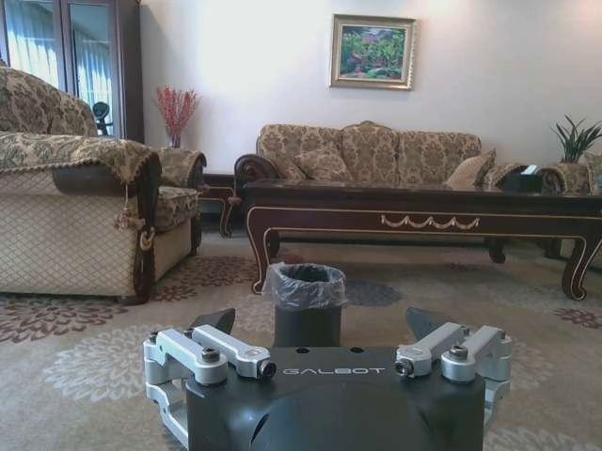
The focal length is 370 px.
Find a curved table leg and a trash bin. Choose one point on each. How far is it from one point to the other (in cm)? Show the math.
Curved table leg: at (586, 248), depth ≈ 174.3 cm
Trash bin: at (306, 293), depth ≈ 107.6 cm
Offset across the image ≈ 133.7 cm
Depth offset = 174.3 - 107.6 = 66.7 cm
Distance = sqrt(offset across the image^2 + depth offset^2) = sqrt(133.7^2 + 66.7^2) = 149.4 cm
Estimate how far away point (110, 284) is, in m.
1.476
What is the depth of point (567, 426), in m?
0.894
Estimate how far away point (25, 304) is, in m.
1.486
